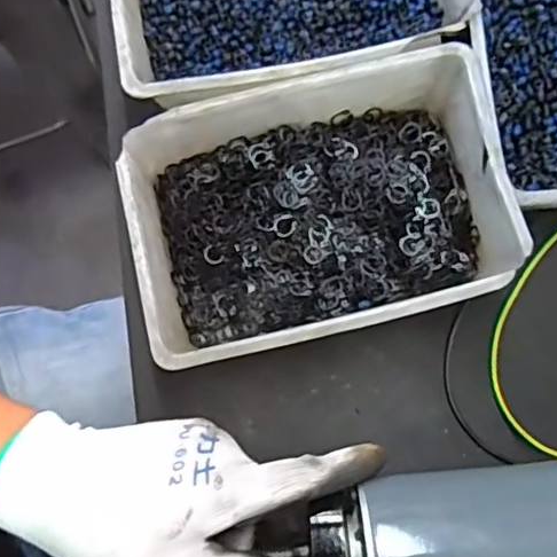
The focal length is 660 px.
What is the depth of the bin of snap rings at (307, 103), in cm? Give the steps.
Edges: (129, 244), (502, 156)
True span ≈ 21.9 cm
Span in the image = sqrt((502 - 129)^2 + (244 - 156)^2) = 383 px
Distance from the camera = focal length * true span / span in the image = 660 * 21.9 / 383 = 37.7 cm
